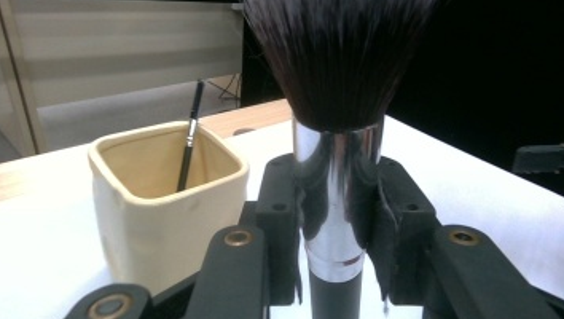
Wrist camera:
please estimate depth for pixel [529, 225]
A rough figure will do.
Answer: roughly 40 centimeters
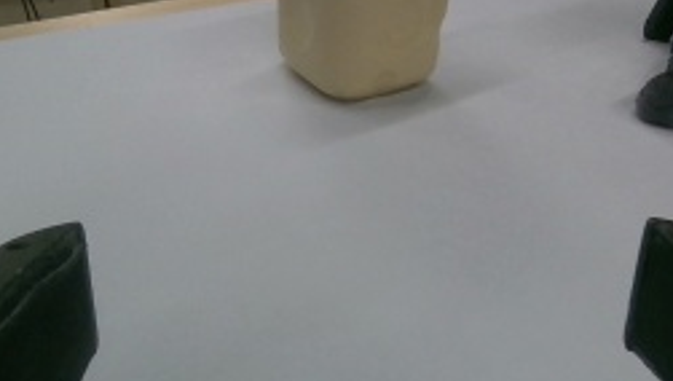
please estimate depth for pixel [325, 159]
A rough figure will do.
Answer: roughly 29 centimeters
